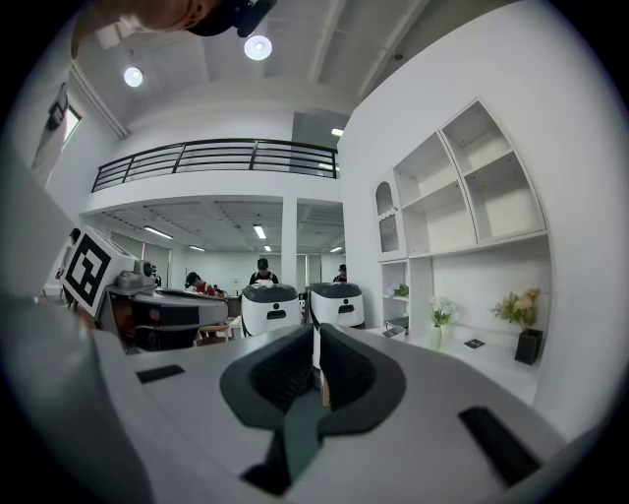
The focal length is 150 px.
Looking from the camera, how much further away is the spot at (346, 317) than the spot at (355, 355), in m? roughly 1.29m
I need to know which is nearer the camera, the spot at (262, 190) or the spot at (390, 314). the spot at (390, 314)
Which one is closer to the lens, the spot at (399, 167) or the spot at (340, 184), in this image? the spot at (399, 167)
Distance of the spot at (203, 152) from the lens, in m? roughly 2.19m
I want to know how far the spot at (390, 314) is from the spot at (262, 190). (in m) roughly 2.31m
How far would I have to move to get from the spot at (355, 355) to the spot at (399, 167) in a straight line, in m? roughly 1.19m
